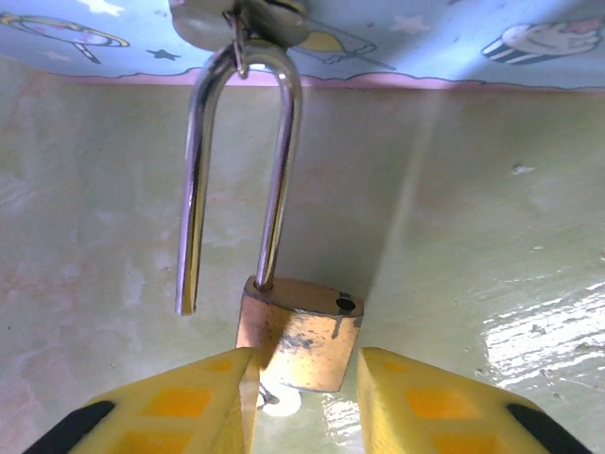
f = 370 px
[INFO] the spot at pixel [242, 396] distance from lens: 3.0 in
[INFO] farther target (the spot at pixel [336, 52], the spot at pixel [269, 159]): the spot at pixel [269, 159]
[INFO] the spot at pixel [423, 91] z-depth: 3.7 in
[INFO] which farther the spot at pixel [161, 168] or the spot at pixel [539, 323]: the spot at pixel [161, 168]
[INFO] the spot at pixel [454, 126] depth estimate: 3.7 in
